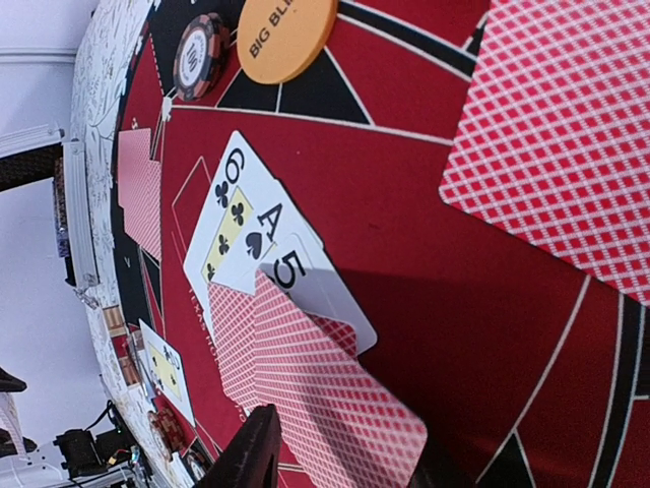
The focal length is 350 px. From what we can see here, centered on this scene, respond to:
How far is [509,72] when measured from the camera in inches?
2.38

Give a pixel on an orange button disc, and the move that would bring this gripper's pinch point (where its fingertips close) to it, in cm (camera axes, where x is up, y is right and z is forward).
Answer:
(287, 36), offset (11.9, -1.4, 0.4)

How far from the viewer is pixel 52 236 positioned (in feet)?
1.906

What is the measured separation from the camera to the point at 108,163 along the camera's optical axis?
0.296 m

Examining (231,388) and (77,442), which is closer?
(231,388)

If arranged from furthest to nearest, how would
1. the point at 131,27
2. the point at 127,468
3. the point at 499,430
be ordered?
the point at 127,468 → the point at 131,27 → the point at 499,430

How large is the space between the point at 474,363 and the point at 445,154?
0.050 meters

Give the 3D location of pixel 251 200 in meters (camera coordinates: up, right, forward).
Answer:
(0.015, -0.028, 0.126)

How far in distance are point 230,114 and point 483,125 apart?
0.327 ft

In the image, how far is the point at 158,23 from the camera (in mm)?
178

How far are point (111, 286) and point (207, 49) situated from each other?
329 mm

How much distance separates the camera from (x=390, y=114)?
8.3 cm

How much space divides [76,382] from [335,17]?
0.896 meters

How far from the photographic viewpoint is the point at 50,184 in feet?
1.859

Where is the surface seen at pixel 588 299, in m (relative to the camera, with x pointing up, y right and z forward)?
(-0.012, 0.054, 0.056)

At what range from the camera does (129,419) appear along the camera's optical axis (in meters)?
0.468

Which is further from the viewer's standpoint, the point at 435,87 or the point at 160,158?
the point at 160,158

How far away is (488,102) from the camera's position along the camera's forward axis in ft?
0.214
